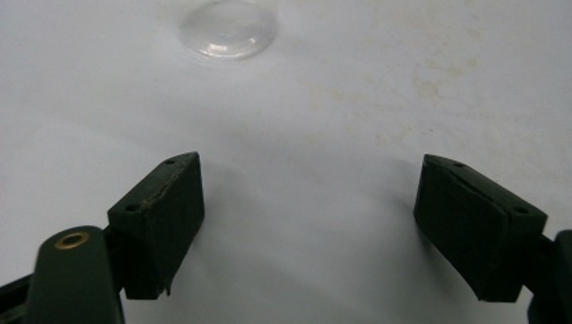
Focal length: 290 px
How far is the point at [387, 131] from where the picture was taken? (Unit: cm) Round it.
12 centimetres
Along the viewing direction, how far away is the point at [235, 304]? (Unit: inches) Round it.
4 inches
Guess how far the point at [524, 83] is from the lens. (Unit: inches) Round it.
5 inches
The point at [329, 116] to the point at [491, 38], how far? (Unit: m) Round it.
0.10 metres
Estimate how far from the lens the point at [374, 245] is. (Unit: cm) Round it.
10 centimetres
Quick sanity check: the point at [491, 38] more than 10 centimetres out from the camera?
yes
